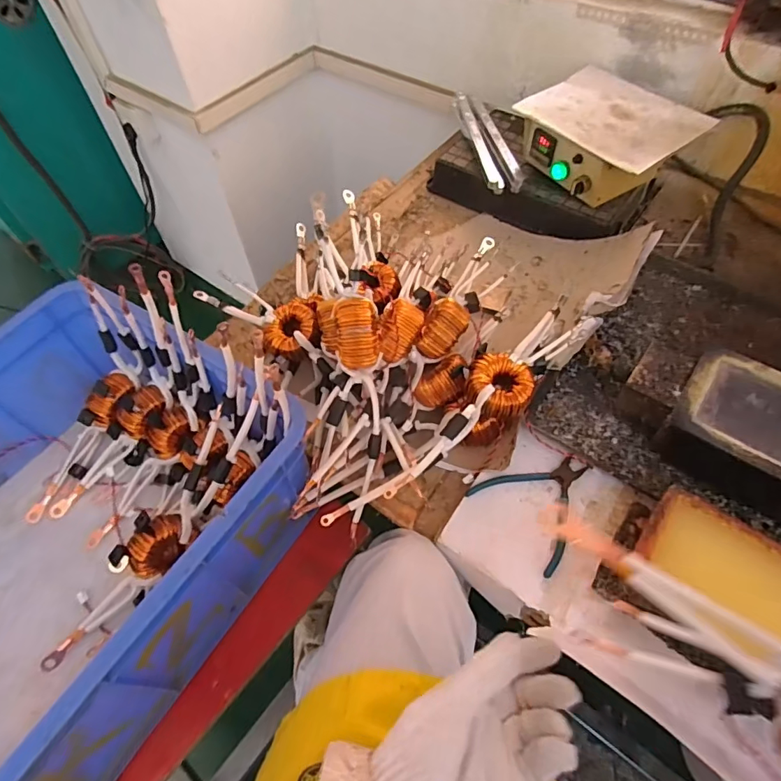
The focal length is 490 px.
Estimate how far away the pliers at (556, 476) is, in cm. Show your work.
Edge pixels: (473, 485), (555, 571)
True span across the line of sight ≈ 14.4 cm
Span in pixels = √((555 − 473)² + (571 − 485)²) = 119 px
Distance from the camera = focal length × true span / span in pixels = 490 × 14.4 / 119 = 59.3 cm
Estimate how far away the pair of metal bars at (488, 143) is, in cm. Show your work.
Edge pixels: (466, 95), (510, 192)
True span across the line of sight ≈ 19.7 cm
Span in pixels = √((510 − 466)² + (192 − 95)²) = 107 px
Distance from the camera = focal length × true span / span in pixels = 490 × 19.7 / 107 = 90.2 cm
